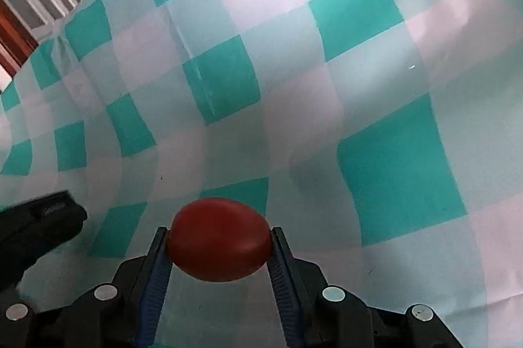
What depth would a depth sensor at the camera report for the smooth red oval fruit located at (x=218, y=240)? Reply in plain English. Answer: 105 millimetres, roughly.
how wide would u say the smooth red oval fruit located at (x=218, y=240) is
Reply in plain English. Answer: It measures about 39 millimetres.
